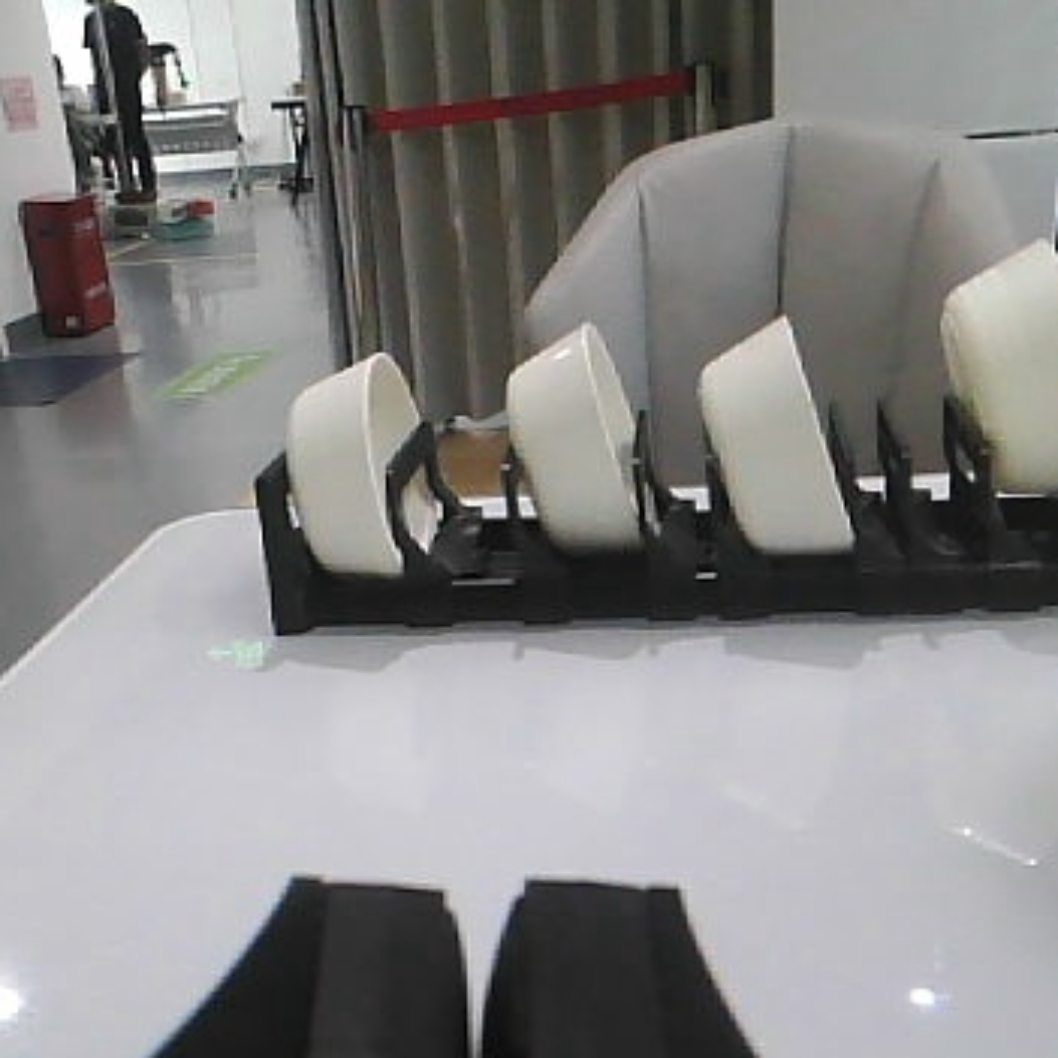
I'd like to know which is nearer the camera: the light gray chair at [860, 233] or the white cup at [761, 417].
the white cup
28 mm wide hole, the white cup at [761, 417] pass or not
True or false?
false
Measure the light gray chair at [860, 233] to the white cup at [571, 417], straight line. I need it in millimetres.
880 mm
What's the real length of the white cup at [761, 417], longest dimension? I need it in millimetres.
101 mm
